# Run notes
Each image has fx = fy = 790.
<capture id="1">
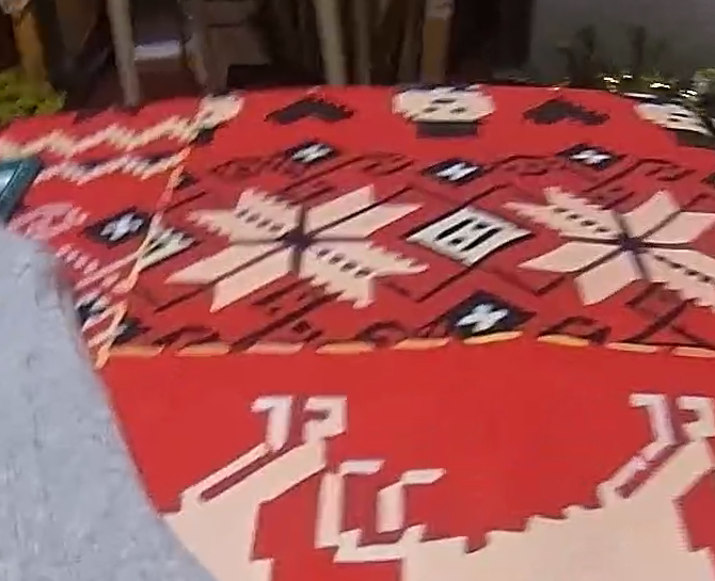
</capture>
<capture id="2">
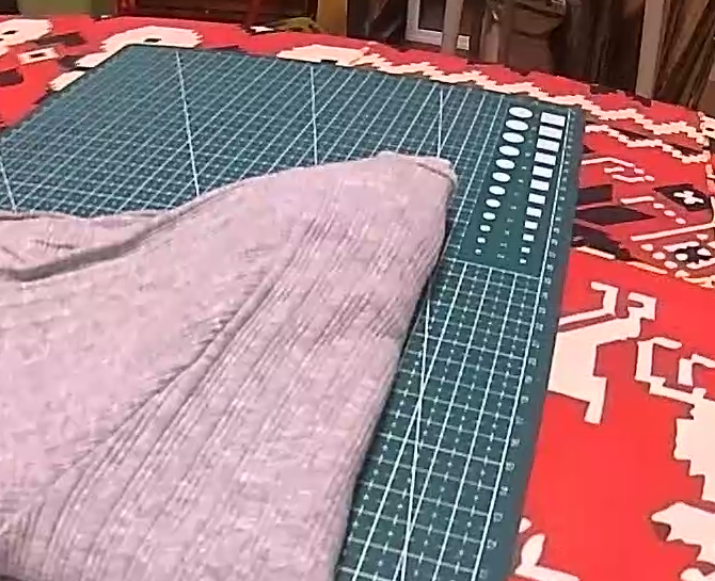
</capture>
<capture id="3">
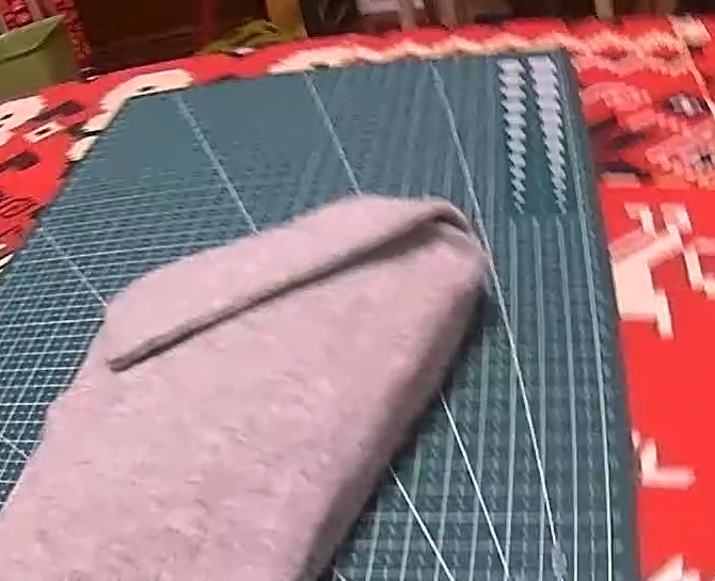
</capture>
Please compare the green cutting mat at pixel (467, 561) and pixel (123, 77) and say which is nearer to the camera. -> the green cutting mat at pixel (467, 561)
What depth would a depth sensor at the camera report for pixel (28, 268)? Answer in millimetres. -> about 394 mm
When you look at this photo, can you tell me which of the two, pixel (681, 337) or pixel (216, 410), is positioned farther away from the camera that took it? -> pixel (681, 337)
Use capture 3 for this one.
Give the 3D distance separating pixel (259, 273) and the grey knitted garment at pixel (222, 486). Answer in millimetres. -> about 82 mm
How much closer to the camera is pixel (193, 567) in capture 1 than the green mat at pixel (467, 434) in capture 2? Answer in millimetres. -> 62 mm
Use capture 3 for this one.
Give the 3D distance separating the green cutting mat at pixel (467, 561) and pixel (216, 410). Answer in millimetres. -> about 87 mm
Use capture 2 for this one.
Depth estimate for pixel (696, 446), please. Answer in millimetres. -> about 245 mm
